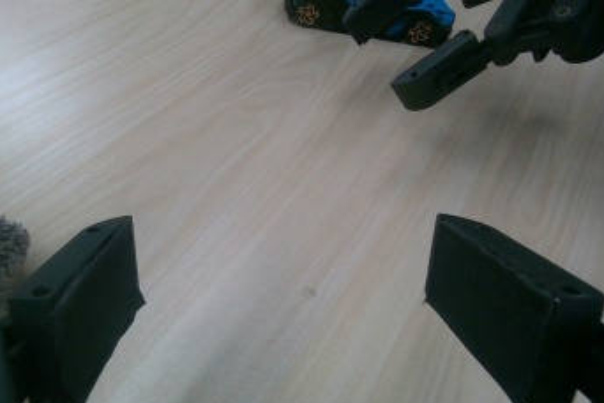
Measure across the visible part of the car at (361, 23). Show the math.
Real size ≈ 12.2 cm
Edges: (295, 23), (453, 23)
Apparent size = 453 − 295 = 158 px
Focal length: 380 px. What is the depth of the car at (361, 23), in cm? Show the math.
Distance = focal length × real size ÷ apparent size = 380 × 12.2 ÷ 158 = 29.3 cm
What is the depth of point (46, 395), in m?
0.07
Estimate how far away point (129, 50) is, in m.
0.28
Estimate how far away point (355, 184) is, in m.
0.22
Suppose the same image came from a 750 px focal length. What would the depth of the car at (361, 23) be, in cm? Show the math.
Distance = focal length × real size ÷ apparent size = 750 × 12.2 ÷ 158 = 57.9 cm
